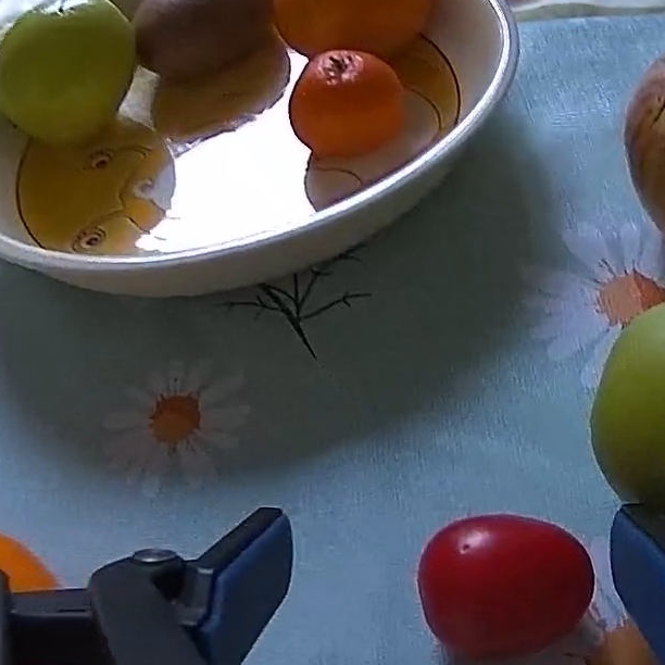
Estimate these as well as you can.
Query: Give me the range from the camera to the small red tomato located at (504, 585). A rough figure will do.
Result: 5 inches
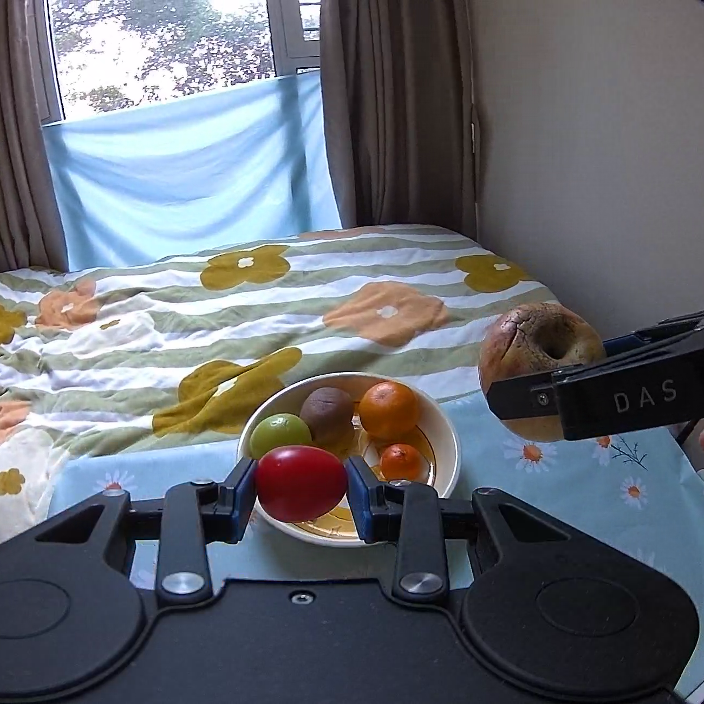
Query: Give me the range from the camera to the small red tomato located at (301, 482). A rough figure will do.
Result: 5 inches
